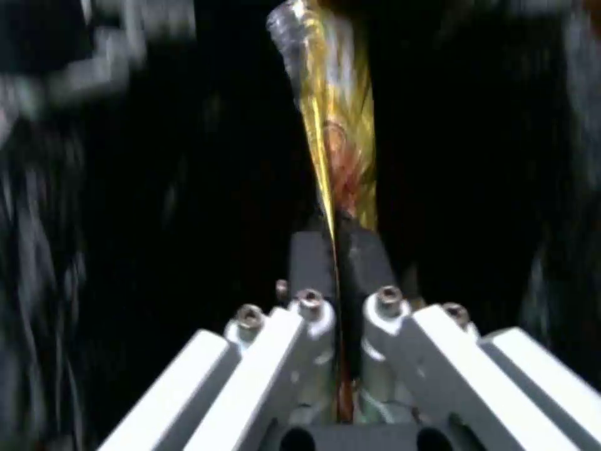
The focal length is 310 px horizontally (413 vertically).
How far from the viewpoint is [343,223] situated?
12.3 cm
